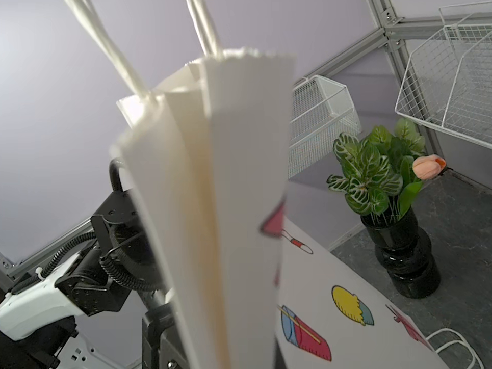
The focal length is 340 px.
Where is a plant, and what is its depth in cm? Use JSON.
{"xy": [381, 185], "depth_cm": 56.3}
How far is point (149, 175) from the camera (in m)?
0.058
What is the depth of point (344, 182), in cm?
63.0
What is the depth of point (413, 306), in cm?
65.1
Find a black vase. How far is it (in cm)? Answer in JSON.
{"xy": [401, 240], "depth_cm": 61.3}
